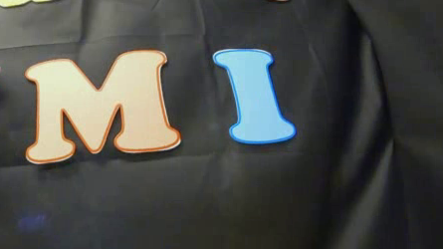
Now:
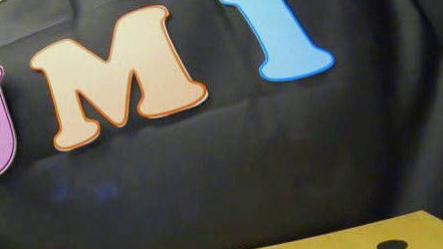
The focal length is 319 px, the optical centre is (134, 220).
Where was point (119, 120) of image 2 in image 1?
[95, 146]
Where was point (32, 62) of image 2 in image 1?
[28, 71]
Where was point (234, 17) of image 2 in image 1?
[221, 78]
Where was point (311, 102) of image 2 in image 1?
[266, 165]
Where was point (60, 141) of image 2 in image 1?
[32, 154]
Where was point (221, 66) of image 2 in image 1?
[198, 119]
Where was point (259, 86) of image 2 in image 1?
[226, 143]
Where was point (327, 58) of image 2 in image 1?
[289, 129]
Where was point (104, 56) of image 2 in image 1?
[97, 84]
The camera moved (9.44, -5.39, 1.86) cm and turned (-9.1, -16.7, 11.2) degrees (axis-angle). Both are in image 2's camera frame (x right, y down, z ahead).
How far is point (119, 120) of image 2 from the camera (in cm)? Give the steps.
Match in image 1: (95, 146)
Lens distortion: too large to triangulate
Depth by eye ≈ 65.9 cm
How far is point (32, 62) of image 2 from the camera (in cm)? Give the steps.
Match in image 1: (28, 71)
Lens distortion: too large to triangulate
Depth by eye ≈ 67.1 cm
